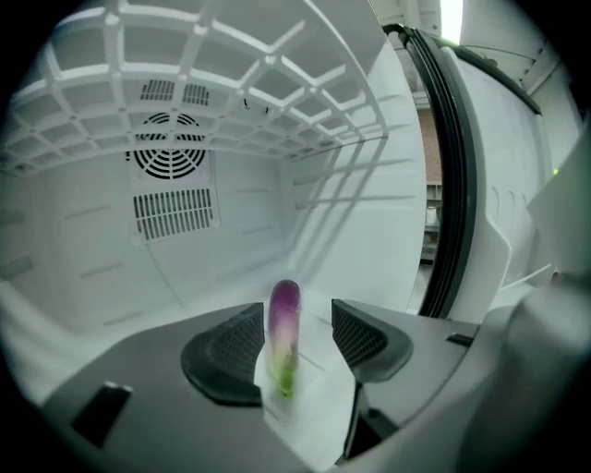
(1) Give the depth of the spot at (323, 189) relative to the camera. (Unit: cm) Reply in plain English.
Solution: The spot at (323, 189) lies at roughly 19.5 centimetres from the camera.
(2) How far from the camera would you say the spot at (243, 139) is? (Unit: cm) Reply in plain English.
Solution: From the lens, the spot at (243, 139) is about 16.7 centimetres away.
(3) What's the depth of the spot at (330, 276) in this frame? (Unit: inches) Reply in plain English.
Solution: The spot at (330, 276) is at a depth of 8.8 inches.
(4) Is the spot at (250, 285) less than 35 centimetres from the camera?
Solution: yes
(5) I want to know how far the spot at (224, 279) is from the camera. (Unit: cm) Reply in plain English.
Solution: The spot at (224, 279) lies at roughly 17.8 centimetres from the camera.
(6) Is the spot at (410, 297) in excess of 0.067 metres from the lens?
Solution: yes
